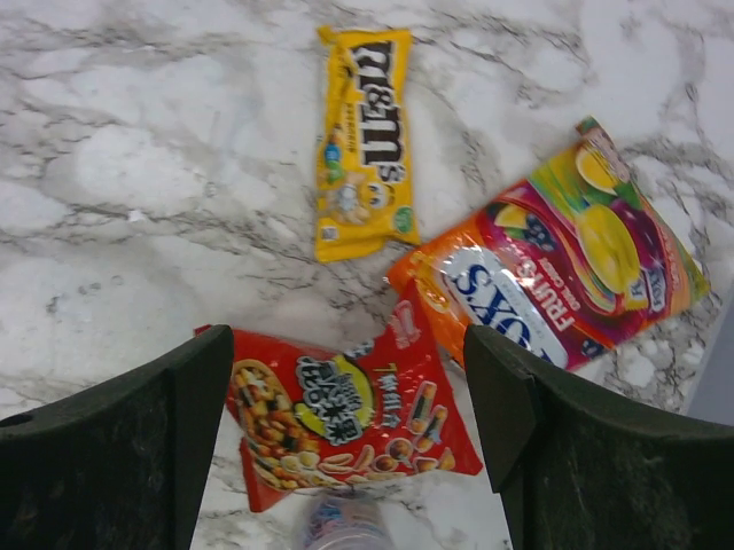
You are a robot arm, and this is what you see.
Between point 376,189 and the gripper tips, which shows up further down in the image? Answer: the gripper tips
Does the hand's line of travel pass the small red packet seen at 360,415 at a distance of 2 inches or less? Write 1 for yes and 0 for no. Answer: 0
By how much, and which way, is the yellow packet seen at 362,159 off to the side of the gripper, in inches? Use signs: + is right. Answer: +0.2
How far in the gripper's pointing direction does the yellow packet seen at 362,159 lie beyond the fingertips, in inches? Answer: 4.8
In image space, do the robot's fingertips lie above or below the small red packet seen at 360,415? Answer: above
